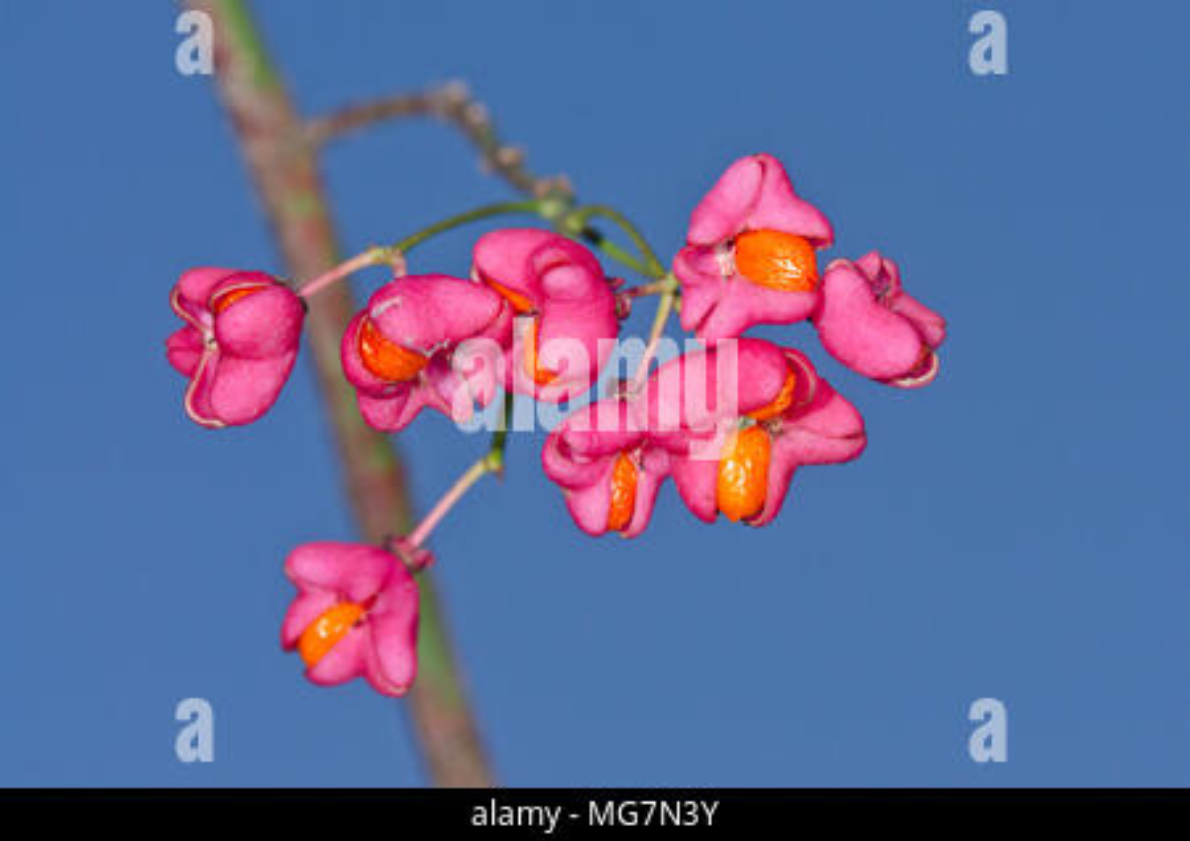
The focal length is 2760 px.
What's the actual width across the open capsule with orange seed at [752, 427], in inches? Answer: 0.5 in
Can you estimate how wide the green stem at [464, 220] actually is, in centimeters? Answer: 0.1 cm
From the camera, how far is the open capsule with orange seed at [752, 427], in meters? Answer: 0.212 m
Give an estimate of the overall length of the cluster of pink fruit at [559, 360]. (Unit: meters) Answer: 0.057 m
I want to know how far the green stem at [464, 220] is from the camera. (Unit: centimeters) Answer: 21.9 cm
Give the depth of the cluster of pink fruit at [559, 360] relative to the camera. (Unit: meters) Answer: 0.207 m
